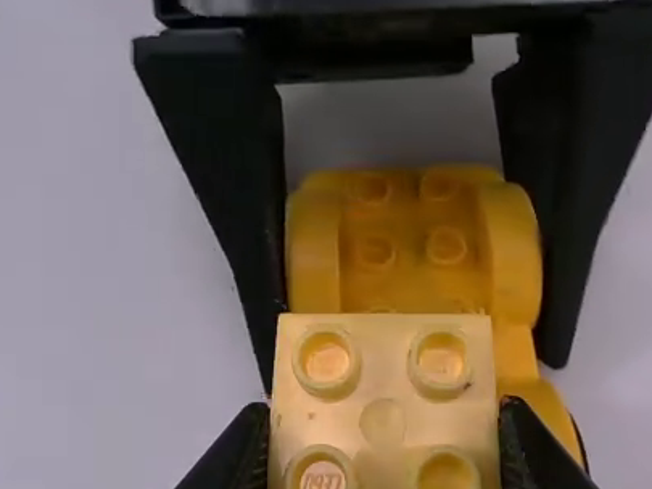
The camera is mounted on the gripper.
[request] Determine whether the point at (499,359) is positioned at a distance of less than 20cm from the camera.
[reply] yes
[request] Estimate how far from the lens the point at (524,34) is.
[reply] 13.8cm
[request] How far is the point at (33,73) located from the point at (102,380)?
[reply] 10.2cm
